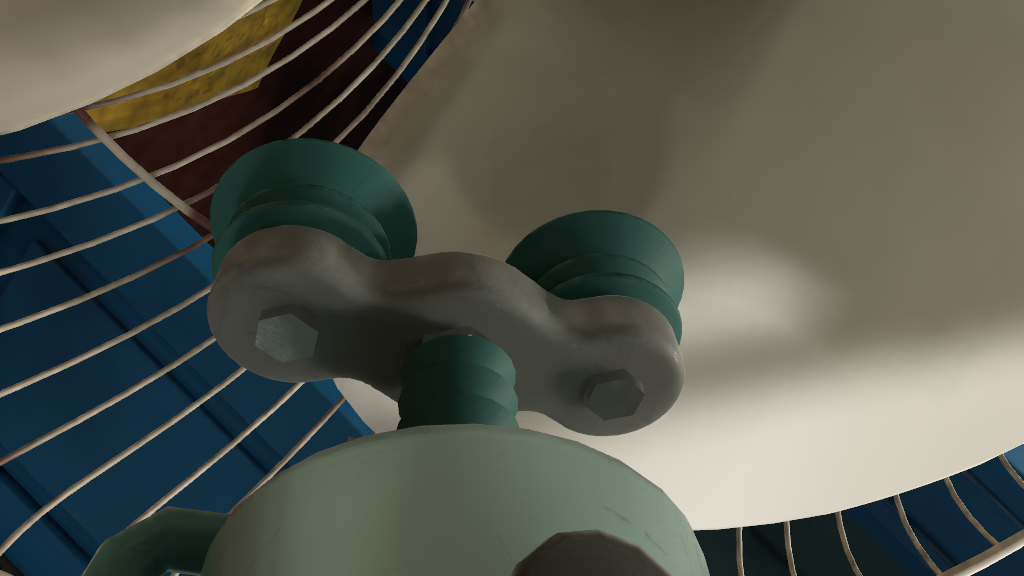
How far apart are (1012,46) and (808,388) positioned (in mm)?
80

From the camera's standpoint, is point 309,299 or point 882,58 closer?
point 309,299

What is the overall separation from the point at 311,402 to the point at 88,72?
522 millimetres

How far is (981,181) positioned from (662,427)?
0.277 ft

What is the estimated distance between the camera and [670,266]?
0.134 metres

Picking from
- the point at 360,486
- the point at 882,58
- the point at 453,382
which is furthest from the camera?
the point at 882,58

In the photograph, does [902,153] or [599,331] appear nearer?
[599,331]

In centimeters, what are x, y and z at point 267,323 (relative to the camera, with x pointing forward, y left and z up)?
(10.5, 3.3, -0.5)

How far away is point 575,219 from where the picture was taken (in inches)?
5.06

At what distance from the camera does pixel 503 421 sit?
9.8 cm

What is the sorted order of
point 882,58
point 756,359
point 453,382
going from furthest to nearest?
1. point 756,359
2. point 882,58
3. point 453,382

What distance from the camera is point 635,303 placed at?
118 millimetres

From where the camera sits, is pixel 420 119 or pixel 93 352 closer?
pixel 420 119

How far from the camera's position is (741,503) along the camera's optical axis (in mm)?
189

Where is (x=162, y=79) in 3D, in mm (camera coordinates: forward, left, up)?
(913, 405, 242)

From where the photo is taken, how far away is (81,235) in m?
0.632

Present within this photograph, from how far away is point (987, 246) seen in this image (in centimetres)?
16.6

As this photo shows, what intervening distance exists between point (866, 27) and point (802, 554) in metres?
2.337

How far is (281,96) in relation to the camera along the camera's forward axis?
3.934 feet

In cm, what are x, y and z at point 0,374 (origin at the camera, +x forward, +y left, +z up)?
(71.0, 46.1, -7.8)

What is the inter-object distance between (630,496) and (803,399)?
0.125 metres

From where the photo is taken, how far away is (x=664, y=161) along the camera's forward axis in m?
0.165

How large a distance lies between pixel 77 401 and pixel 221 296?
684mm
